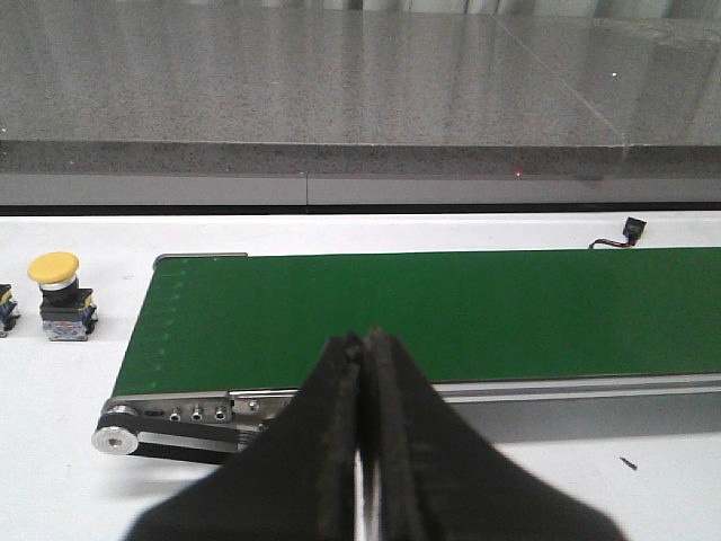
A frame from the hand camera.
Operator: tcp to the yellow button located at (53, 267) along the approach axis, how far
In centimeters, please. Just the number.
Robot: 33.0
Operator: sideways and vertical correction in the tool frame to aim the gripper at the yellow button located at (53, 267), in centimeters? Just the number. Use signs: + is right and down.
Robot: -24.7, 10.4
